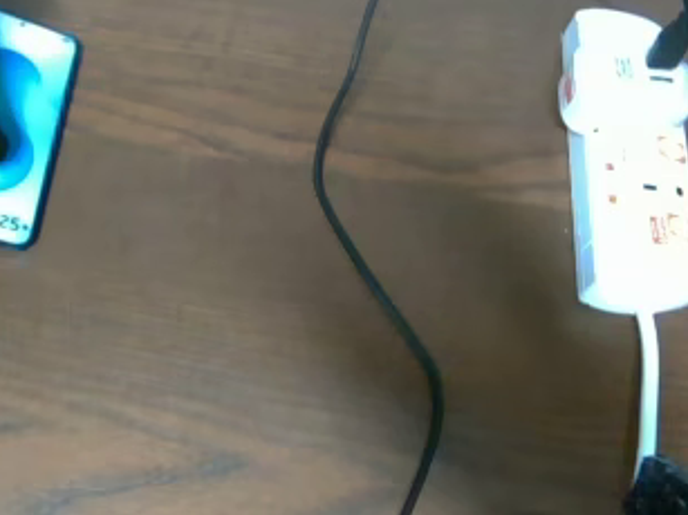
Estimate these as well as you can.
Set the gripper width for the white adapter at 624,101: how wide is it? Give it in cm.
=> ~6.8 cm.
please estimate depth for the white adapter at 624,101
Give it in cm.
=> ~40.8 cm.
